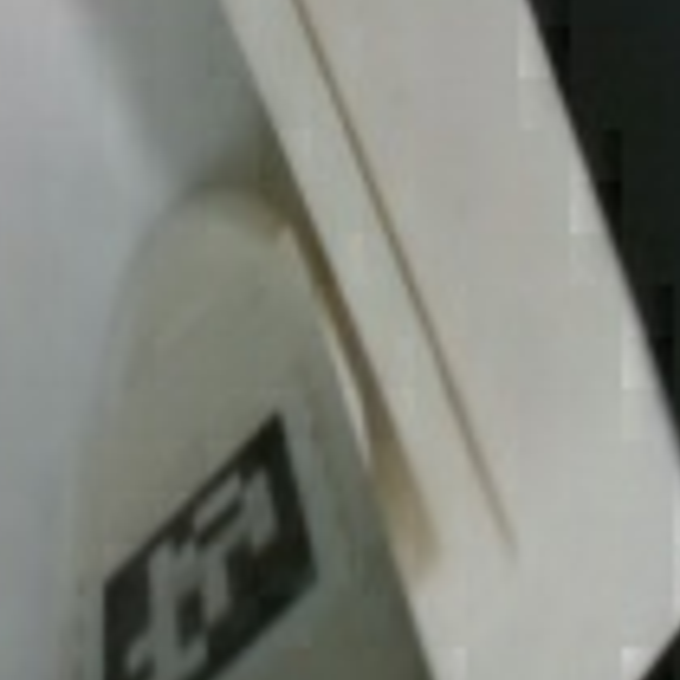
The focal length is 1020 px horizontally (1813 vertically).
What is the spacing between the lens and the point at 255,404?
0.097 meters

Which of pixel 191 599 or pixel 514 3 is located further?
pixel 514 3

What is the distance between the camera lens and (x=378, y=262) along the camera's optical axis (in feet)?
0.423

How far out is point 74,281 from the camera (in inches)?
5.79

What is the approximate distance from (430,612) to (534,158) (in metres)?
0.036

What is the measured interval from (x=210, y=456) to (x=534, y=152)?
0.180 ft

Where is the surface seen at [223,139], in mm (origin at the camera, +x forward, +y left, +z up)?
(148, 17, 16)

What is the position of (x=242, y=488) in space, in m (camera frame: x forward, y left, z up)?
(0.094, 0.009, -0.008)

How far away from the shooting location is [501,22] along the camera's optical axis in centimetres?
12.6

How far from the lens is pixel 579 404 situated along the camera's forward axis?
0.138 meters

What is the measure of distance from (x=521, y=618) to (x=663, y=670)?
5.0cm

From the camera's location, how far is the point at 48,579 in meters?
0.155

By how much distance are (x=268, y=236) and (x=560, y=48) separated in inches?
1.87

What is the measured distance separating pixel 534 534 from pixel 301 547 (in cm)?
6.0

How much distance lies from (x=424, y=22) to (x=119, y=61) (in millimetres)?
45

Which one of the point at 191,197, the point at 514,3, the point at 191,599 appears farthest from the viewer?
the point at 191,197

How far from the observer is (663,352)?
17.0 centimetres

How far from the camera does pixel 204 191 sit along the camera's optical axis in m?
0.148

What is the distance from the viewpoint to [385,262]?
129 mm

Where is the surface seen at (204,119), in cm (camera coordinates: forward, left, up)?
(14.7, 2.0, 1.8)

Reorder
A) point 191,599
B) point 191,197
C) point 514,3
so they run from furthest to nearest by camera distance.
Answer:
1. point 191,197
2. point 514,3
3. point 191,599
